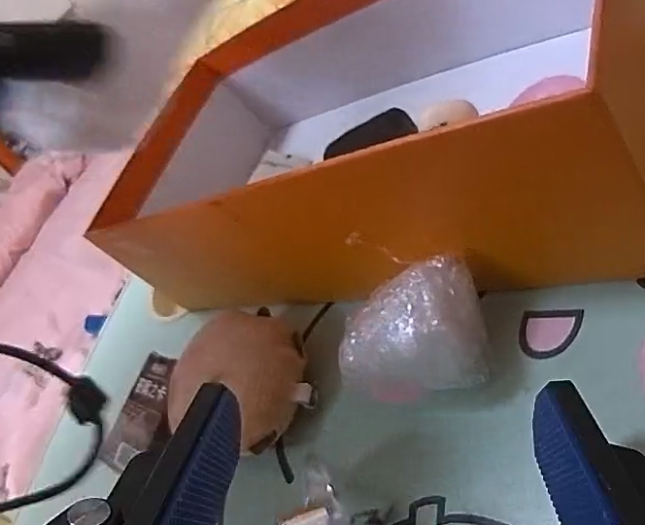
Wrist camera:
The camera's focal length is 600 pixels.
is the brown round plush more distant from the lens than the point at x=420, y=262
Yes.
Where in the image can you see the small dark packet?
x=141, y=410
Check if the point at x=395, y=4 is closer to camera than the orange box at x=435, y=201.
No.
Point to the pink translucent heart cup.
There isn't a pink translucent heart cup in this view.
